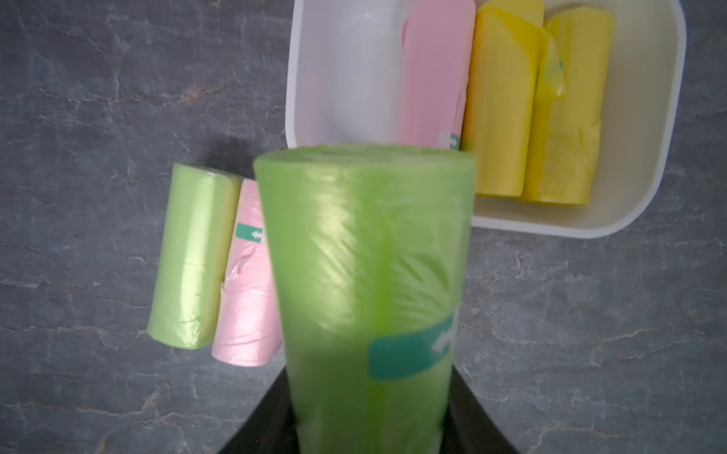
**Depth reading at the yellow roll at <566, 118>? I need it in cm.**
17.9 cm

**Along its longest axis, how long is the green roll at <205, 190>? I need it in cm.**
12.6 cm

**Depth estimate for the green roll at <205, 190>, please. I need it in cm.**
17.8 cm

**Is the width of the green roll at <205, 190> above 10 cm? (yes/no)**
no

